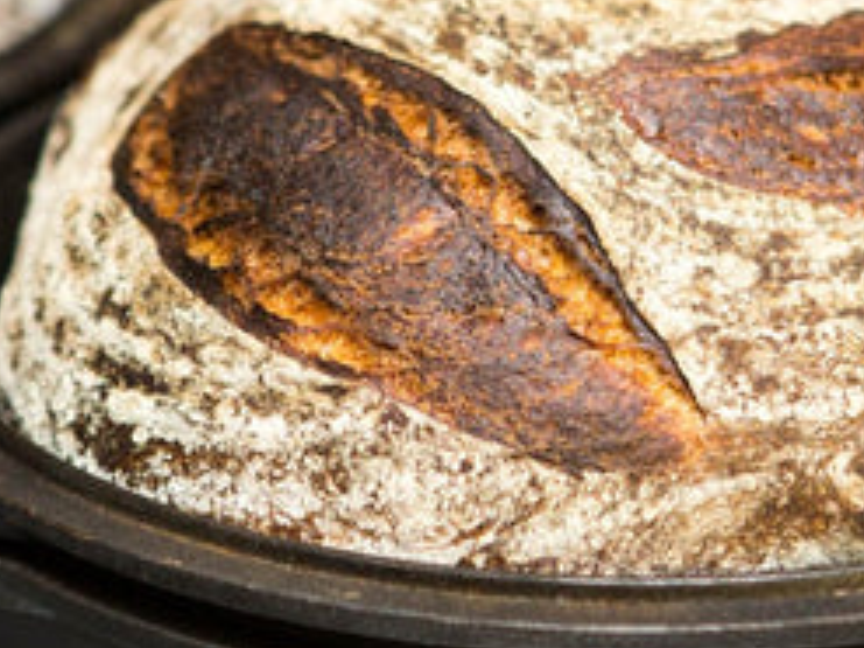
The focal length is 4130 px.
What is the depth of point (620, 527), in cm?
65.1
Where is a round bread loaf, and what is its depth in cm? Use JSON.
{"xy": [641, 225], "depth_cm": 66.5}
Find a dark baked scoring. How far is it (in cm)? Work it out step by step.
Pixel: (404, 250)
Endpoints: (159, 89), (697, 446)
Size in pixels = √((697 − 159)² + (446 − 89)²) = 646 px
Physical size ≈ 10.5 cm
Distance from the camera = focal length × physical size / size in pixels = 4130 × 10.5 / 646 = 67.1 cm
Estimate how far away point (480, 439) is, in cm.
65.6
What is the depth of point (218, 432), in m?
0.673
